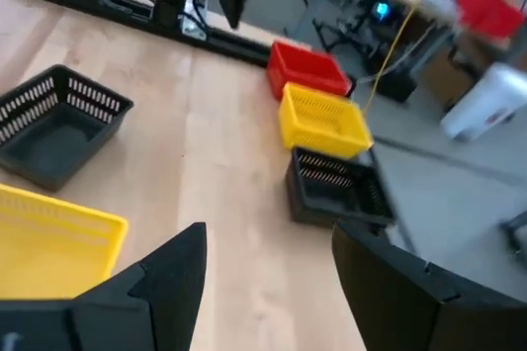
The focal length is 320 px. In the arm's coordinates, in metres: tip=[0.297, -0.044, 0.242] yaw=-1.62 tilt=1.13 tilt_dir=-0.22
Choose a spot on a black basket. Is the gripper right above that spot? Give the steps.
Black basket: at (44, 127)
Spot straight below the gripper: below the picture
Offset right in the picture ≈ -0.189 m
Offset up in the picture ≈ 0.258 m
Picture right, in the arm's axes = (cos(yaw), sin(yaw)) = (cos(-1.62), sin(-1.62)) = (-0.049, -0.999)
Picture up, in the arm's axes = (-sin(yaw), cos(yaw)) = (0.999, -0.049)
Move = offset right × picture right + offset up × picture up = -0.189 × (-0.049, -0.999) + 0.258 × (0.999, -0.049) = (0.267, 0.176) m
Target = tip + move = (0.297, -0.044) + (0.267, 0.176) = (0.564, 0.132) m
Distance to move = √(0.267² + 0.176²) = 0.320 m
Lined up (within 0.02 m)? 0.320 ≥ 0.02, so no
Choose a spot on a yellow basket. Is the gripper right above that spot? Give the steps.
Yellow basket: at (16, 245)
Spot straight below the gripper: below the picture
Offset right in the picture ≈ -0.154 m
Offset up in the picture ≈ 0.098 m
Picture right, in the arm's axes = (cos(yaw), sin(yaw)) = (cos(-1.62), sin(-1.62)) = (-0.049, -0.999)
Picture up, in the arm's axes = (-sin(yaw), cos(yaw)) = (0.999, -0.049)
Move = offset right × picture right + offset up × picture up = -0.154 × (-0.049, -0.999) + 0.098 × (0.999, -0.049) = (0.105, 0.149) m
Target = tip + move = (0.297, -0.044) + (0.105, 0.149) = (0.402, 0.105) m
Distance to move = √(0.105² + 0.149²) = 0.182 m
Lined up (within 0.02 m)? 0.182 ≥ 0.02, so no
